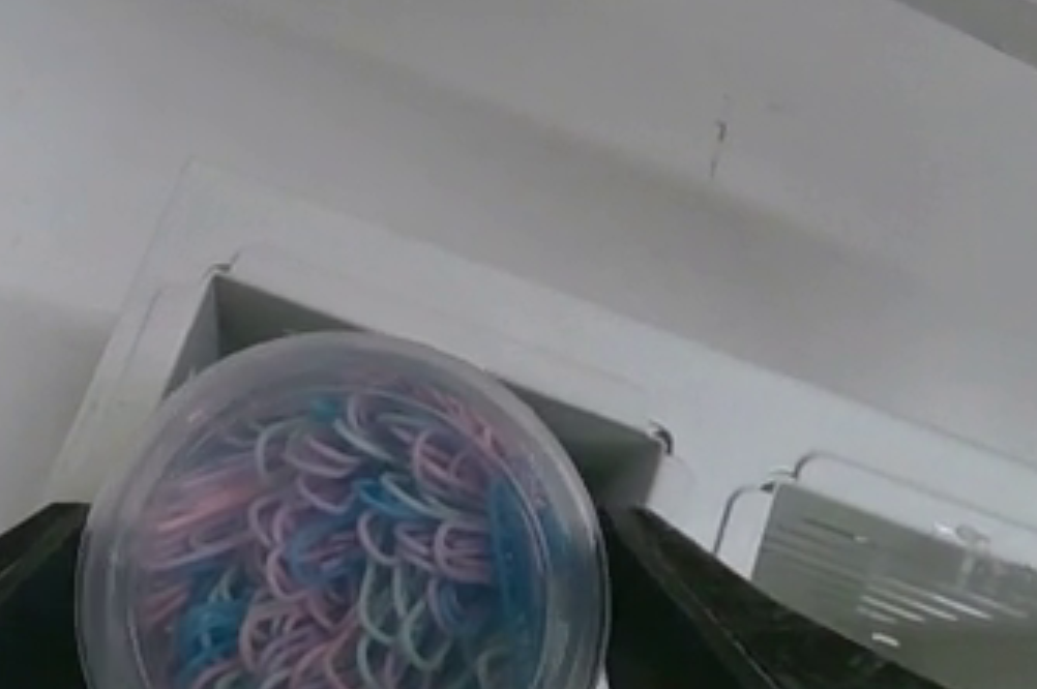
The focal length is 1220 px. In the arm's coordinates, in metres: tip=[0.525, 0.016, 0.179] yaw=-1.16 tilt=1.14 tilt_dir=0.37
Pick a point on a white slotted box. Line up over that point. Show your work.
White slotted box: at (852, 426)
Going straight down, the gripper lands at: (345, 528)
Gap right in the picture ≈ 0.080 m
Gap up in the picture ≈ 0.021 m
Picture right, in the arm's axes = (cos(yaw), sin(yaw)) = (cos(-1.16), sin(-1.16)) = (0.399, -0.917)
Picture up, in the arm's axes = (-sin(yaw), cos(yaw)) = (0.917, 0.399)
Move = gap right × picture right + gap up × picture up = 0.080 × (0.399, -0.917) + 0.021 × (0.917, 0.399) = (0.051, -0.065) m
Goal = tip + move = (0.525, 0.016) + (0.051, -0.065) = (0.576, -0.049) m
Distance to move = √(0.051² + (-0.065)²) = 0.083 m
Already lined up (within 0.02 m)? 0.083 ≥ 0.02, so no
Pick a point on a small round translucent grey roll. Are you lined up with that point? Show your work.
Small round translucent grey roll: at (343, 675)
Going straight down, the gripper lands at: (345, 528)
Gap right in the picture ≈ -0.001 m
Gap up in the picture ≈ -0.018 m
Picture right, in the arm's axes = (cos(yaw), sin(yaw)) = (cos(-1.16), sin(-1.16)) = (0.399, -0.917)
Picture up, in the arm's axes = (-sin(yaw), cos(yaw)) = (0.917, 0.399)
Move = gap right × picture right + gap up × picture up = -0.001 × (0.399, -0.917) + (-0.018) × (0.917, 0.399) = (-0.017, -0.006) m
Goal = tip + move = (0.525, 0.016) + (-0.017, -0.006) = (0.508, 0.010) m
Distance to move = √((-0.017)² + (-0.006)²) = 0.018 m
Lined up (within 0.02 m)? 0.018 < 0.02, so yes
